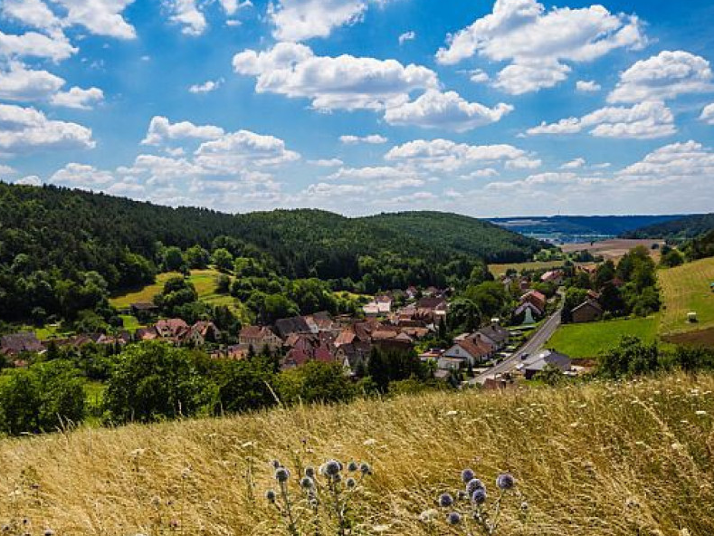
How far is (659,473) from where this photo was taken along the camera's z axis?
3610 millimetres

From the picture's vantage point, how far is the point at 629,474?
3.45 meters

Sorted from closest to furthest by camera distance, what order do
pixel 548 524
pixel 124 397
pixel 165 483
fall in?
pixel 548 524, pixel 165 483, pixel 124 397

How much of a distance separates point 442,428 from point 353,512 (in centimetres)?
186

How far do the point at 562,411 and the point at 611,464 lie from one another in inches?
67.9

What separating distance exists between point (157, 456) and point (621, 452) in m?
4.70

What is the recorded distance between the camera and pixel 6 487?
5.10m

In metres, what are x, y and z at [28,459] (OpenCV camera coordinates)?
(-3.93, 2.30, 6.38)

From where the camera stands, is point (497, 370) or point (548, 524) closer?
point (548, 524)

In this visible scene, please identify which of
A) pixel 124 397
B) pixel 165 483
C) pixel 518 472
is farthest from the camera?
pixel 124 397

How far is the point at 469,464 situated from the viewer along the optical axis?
422cm

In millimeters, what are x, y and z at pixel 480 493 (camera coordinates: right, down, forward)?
(545, 991, 2239)

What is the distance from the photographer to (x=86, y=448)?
21.3 ft

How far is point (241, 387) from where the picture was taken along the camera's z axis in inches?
1104

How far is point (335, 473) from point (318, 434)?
3.36 m

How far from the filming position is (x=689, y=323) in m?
54.2

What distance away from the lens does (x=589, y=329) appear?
71031 millimetres

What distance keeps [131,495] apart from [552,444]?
358 cm

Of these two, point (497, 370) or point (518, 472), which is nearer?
point (518, 472)

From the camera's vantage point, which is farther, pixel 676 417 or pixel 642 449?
pixel 676 417

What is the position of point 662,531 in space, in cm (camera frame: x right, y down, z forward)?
(165, 142, 271)

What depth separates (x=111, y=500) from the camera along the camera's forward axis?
4476 mm

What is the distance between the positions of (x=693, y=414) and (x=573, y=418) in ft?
3.91
